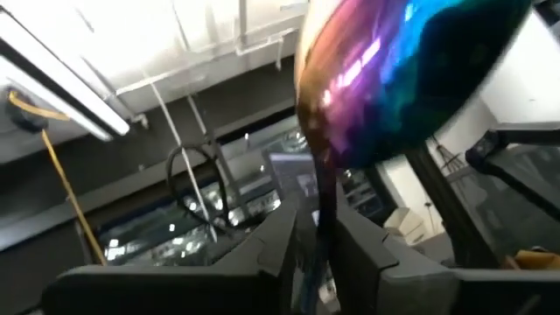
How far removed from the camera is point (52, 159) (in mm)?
2647

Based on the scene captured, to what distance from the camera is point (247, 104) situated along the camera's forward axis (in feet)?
10.38

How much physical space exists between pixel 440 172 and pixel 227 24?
2.34m

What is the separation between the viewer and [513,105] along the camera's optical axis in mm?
2554

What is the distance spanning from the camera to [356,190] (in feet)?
12.21

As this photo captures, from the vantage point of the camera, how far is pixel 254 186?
328.4 cm

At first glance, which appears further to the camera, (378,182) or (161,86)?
(378,182)

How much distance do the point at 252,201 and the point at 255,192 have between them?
117 millimetres

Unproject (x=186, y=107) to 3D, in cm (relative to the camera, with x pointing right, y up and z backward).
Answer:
(-103.6, 57.4, -306.1)

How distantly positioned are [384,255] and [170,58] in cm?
270.4

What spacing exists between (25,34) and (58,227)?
249.2 cm

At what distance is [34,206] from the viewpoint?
256.4 centimetres

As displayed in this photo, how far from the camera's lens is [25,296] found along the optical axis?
2.64 m

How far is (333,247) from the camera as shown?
89mm

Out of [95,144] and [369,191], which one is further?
[369,191]

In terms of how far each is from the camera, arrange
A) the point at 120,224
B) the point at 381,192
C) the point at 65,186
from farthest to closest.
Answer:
1. the point at 381,192
2. the point at 120,224
3. the point at 65,186

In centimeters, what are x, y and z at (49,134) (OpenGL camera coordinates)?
(-207.0, 23.0, -248.7)
